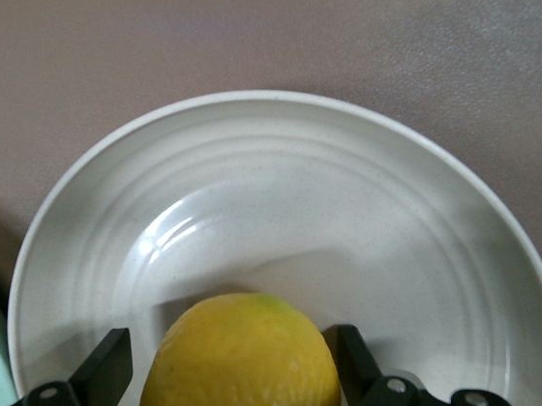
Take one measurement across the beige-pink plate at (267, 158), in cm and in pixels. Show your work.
True size ≈ 18.4 cm
Opposite edges: (17, 259), (540, 259)
Apparent size = 540 − 17 = 523 px
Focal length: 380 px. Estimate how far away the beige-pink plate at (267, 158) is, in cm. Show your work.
Distance = focal length × true size ÷ apparent size = 380 × 18.4 ÷ 523 = 13.4 cm
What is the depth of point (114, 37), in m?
0.150
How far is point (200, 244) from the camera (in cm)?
14.8
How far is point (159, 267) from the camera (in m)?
0.152
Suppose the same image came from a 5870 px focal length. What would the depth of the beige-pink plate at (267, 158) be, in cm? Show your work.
Distance = focal length × true size ÷ apparent size = 5870 × 18.4 ÷ 523 = 206.5 cm
